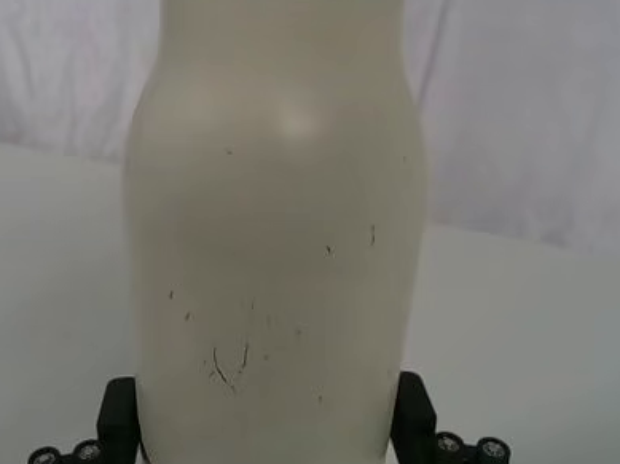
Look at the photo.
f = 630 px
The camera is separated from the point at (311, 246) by 11.9 centimetres.
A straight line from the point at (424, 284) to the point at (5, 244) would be 29.4 centimetres long.
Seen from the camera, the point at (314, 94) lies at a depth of 11.2 centimetres.
